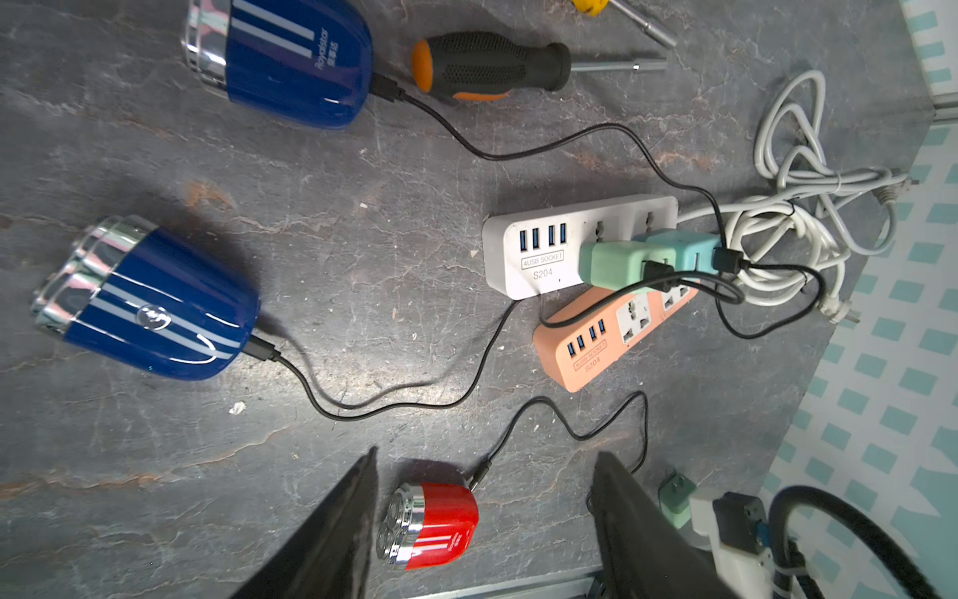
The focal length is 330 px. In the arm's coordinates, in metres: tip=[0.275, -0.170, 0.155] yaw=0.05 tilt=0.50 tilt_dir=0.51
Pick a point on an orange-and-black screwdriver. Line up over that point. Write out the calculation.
Orange-and-black screwdriver: at (467, 65)
Where the gripper would land: (388, 322)
Gap right in the picture ≈ 0.044 m
Gap up in the picture ≈ 0.135 m
Picture right, in the arm's axes = (cos(yaw), sin(yaw)) = (cos(0.05), sin(0.05)) = (0.999, 0.050)
Picture up, in the arm's axes = (-sin(yaw), cos(yaw)) = (-0.050, 0.999)
Move = gap right × picture right + gap up × picture up = 0.044 × (0.999, 0.050) + 0.135 × (-0.050, 0.999) = (0.037, 0.137) m
New position = tip + move = (0.275, -0.170) + (0.037, 0.137) = (0.312, -0.033) m
Length of the move = √(0.037² + 0.137²) = 0.142 m
Lined up already (within 0.02 m)? 0.142 ≥ 0.02, so no
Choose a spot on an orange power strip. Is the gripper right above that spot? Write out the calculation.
Orange power strip: at (580, 348)
Where the gripper would land: (388, 322)
Gap right in the picture ≈ 0.138 m
Gap up in the picture ≈ -0.033 m
Picture right, in the arm's axes = (cos(yaw), sin(yaw)) = (cos(0.05), sin(0.05)) = (0.999, 0.050)
Picture up, in the arm's axes = (-sin(yaw), cos(yaw)) = (-0.050, 0.999)
Move = gap right × picture right + gap up × picture up = 0.138 × (0.999, 0.050) + (-0.033) × (-0.050, 0.999) = (0.140, -0.026) m
New position = tip + move = (0.275, -0.170) + (0.140, -0.026) = (0.415, -0.196) m
Length of the move = √(0.140² + (-0.026)²) = 0.142 m
Lined up (within 0.02 m)? 0.142 ≥ 0.02, so no
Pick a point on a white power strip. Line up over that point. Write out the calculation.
White power strip: at (534, 242)
Where the gripper would land: (388, 322)
Gap right in the picture ≈ 0.089 m
Gap up in the picture ≈ 0.047 m
Picture right, in the arm's axes = (cos(yaw), sin(yaw)) = (cos(0.05), sin(0.05)) = (0.999, 0.050)
Picture up, in the arm's axes = (-sin(yaw), cos(yaw)) = (-0.050, 0.999)
Move = gap right × picture right + gap up × picture up = 0.089 × (0.999, 0.050) + 0.047 × (-0.050, 0.999) = (0.087, 0.051) m
New position = tip + move = (0.275, -0.170) + (0.087, 0.051) = (0.362, -0.119) m
Length of the move = √(0.087² + 0.051²) = 0.101 m
Lined up already (within 0.02 m)? 0.101 ≥ 0.02, so no
